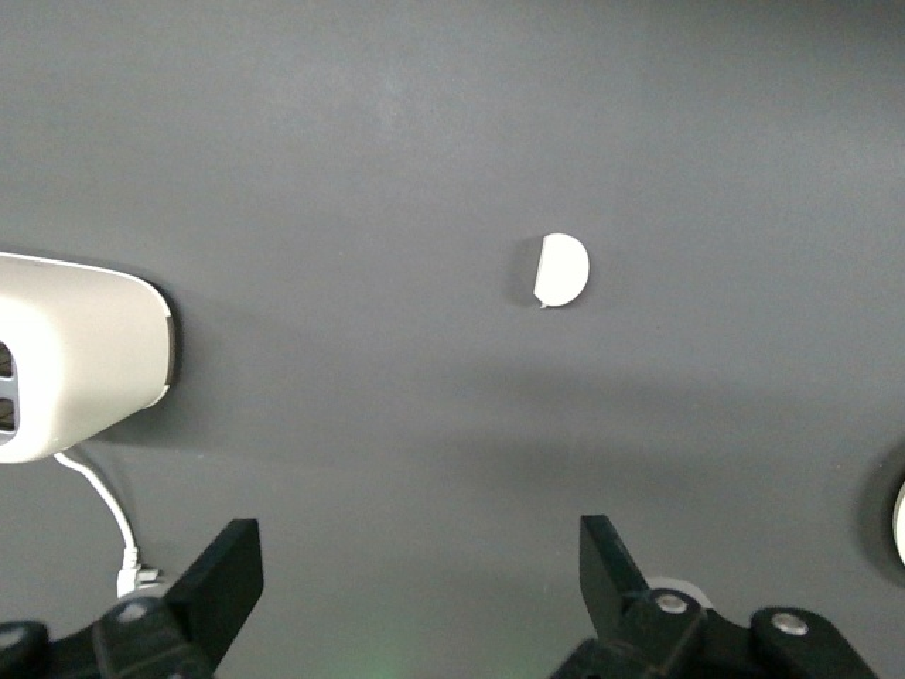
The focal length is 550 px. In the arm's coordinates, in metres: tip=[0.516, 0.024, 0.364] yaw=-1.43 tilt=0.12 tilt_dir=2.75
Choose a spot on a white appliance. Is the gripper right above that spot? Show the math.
White appliance: pixel (71, 354)
Spot straight below the gripper: (470, 336)
Gap right in the picture: about -0.282 m
Gap up in the picture: about 0.017 m (measured in the arm's xy plane; from this camera angle, the point appears below the landing spot)
Picture right, in the arm's axes = (cos(yaw), sin(yaw)) = (cos(-1.43), sin(-1.43)) = (0.140, -0.990)
Picture up, in the arm's axes = (-sin(yaw), cos(yaw)) = (0.990, 0.140)
Move = gap right * picture right + gap up * picture up = -0.282 * (0.140, -0.990) + 0.017 * (0.990, 0.140) = (-0.023, 0.282) m
Goal = tip + move = (0.516, 0.024) + (-0.023, 0.282) = (0.493, 0.306) m
Distance to move = sqrt((-0.023)^2 + 0.282^2) = 0.283 m
Lined up (within 0.02 m)? 0.283 >= 0.02, so no
